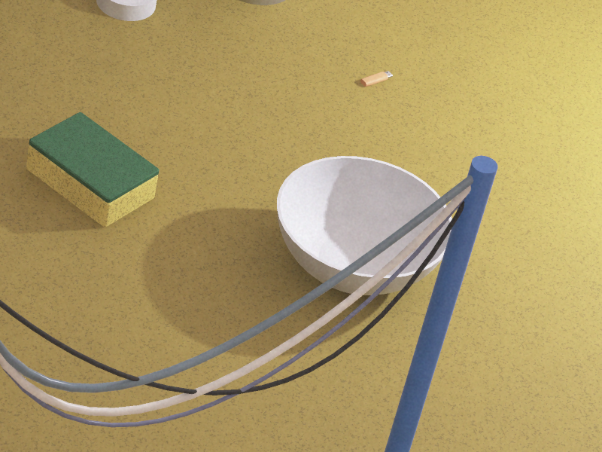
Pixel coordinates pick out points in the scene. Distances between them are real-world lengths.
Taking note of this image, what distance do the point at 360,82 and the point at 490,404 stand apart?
438 millimetres

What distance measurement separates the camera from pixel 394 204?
6.662 feet

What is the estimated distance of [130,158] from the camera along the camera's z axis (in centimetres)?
200.1

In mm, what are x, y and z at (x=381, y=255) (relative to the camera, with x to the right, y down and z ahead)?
(73, 27, 2012)

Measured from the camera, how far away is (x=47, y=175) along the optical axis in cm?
199.9

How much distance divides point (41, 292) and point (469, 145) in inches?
19.21

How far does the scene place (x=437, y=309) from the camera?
156.7 centimetres

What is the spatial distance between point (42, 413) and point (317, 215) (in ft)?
1.168

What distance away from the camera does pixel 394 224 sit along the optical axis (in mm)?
2029

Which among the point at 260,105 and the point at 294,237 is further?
the point at 260,105

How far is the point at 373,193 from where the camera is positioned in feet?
6.674

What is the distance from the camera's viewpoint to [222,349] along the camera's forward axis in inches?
57.62

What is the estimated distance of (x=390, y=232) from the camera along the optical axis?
6.652 ft

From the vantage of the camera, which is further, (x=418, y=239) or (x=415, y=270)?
(x=415, y=270)

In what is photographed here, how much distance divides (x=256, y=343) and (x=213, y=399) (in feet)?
0.266

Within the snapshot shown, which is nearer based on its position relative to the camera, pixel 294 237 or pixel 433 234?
pixel 433 234

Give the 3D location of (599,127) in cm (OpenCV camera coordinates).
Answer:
(30.2, -9.9, 222.0)
